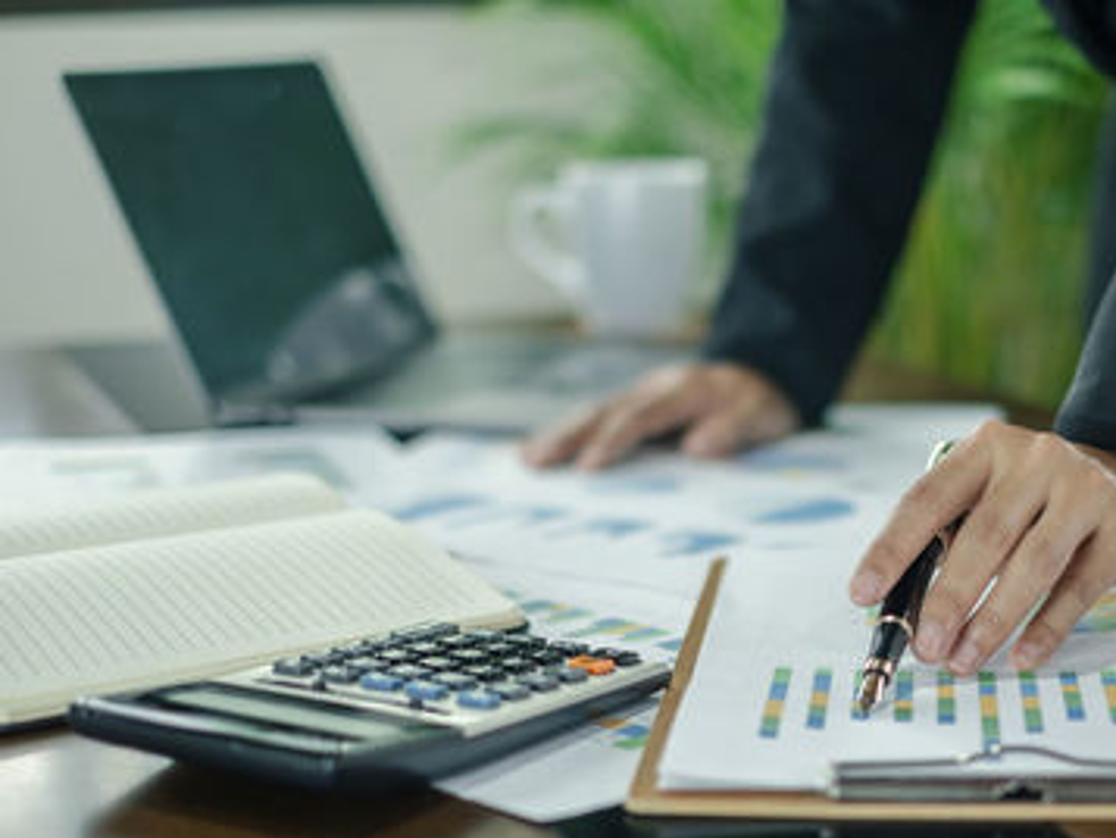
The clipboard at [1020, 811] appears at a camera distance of 70.7 centimeters.
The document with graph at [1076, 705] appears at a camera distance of 77.8 centimeters.
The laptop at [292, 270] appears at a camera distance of 137.9 centimeters.
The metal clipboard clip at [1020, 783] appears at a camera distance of 71.3 centimeters.
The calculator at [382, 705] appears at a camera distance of 75.8 centimeters.
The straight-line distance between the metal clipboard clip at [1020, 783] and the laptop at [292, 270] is 76.9 centimeters.
